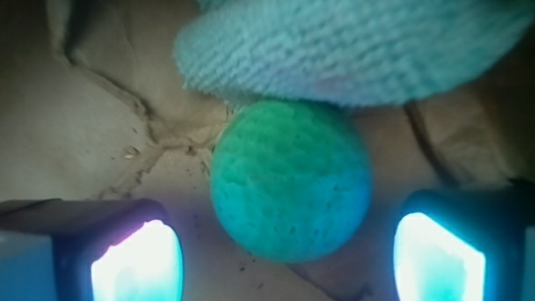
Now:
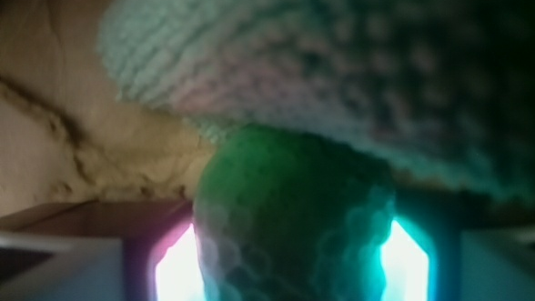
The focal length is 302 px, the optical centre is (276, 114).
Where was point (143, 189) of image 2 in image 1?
[190, 147]
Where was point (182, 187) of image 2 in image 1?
[213, 146]
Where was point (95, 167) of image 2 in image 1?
[159, 132]
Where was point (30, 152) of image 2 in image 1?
[110, 123]
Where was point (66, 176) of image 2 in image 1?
[136, 139]
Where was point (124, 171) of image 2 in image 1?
[177, 135]
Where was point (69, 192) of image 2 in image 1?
[137, 152]
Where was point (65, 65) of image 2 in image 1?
[137, 65]
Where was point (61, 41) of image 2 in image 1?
[135, 49]
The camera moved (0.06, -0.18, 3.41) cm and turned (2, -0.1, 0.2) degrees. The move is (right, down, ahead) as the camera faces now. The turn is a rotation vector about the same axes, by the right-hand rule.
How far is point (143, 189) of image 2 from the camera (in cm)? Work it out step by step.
In image 1: (190, 147)
Lens distortion: small
Corrected for the turn = (190, 147) rotated by (-2, 0.1, -0.2) degrees = (190, 158)
Parallax in x = 190 - 143 = 47 px
Pixels from centre = 190 - 276 = -86 px
Depth = (focal length * move right - pixels from centre * move ahead) / parallax = (302 * 0.06 - (-86) * 3.41) / 47 = (18.12 - (-293.26)) / 47 = 311.38 / 47 = 6.6 cm
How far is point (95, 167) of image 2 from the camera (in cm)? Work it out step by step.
In image 1: (159, 132)
Lens distortion: too large to triangulate
Estimated depth ~ 6.3 cm
